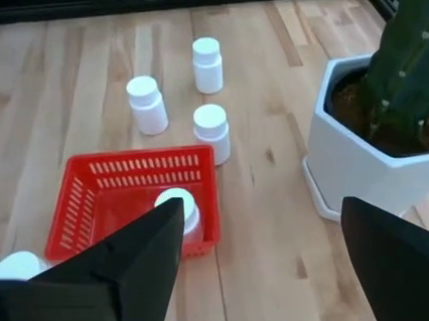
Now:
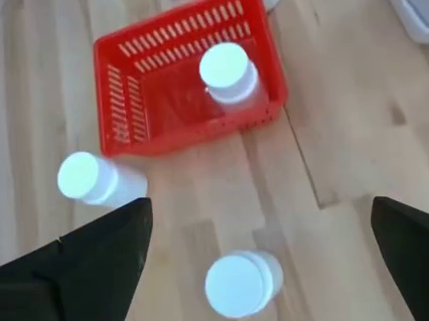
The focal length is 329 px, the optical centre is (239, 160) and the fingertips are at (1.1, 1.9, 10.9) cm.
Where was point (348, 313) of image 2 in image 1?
out of view
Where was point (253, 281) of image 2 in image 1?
out of view
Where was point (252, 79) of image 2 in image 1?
[195, 218]
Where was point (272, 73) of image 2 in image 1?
[210, 216]
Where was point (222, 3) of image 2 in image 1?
[183, 154]
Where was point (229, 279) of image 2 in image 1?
out of view
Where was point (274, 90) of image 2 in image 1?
[209, 230]
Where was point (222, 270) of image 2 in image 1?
out of view
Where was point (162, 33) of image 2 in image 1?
[129, 164]
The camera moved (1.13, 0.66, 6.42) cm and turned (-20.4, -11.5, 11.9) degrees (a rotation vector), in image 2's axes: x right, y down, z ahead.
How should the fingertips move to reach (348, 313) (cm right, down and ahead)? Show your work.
Match in image 1: out of view, so can't triangulate
Estimated depth ≈ 23.8 cm
Right of the camera ≈ 8.0 cm
Down from the camera ≈ 11.2 cm
From the fingertips = (right, down, depth) − fingertips = (8.0, 11.2, 23.8) − (1.1, 1.9, 10.9) = (6.9, 9.3, 12.9) cm
Would the fingertips close on that exact spot? no
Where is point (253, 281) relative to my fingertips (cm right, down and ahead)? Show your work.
Match in image 1: out of view, so can't triangulate
Estimated depth ≈ 19.4 cm
Right of the camera = (x − centre x) × depth ÷ focal length = (253 − 239) × 19.4 ÷ 329 = 0.8 cm
Down from the camera = (y − centre y) × depth ÷ focal length = (281 − 160) × 19.4 ÷ 329 = 7.1 cm
From the fingertips = (right, down, depth) − fingertips = (0.8, 7.1, 19.4) − (1.1, 1.9, 10.9) = (-0.3, 5.2, 8.5) cm
Would the fingertips close on that exact spot? no
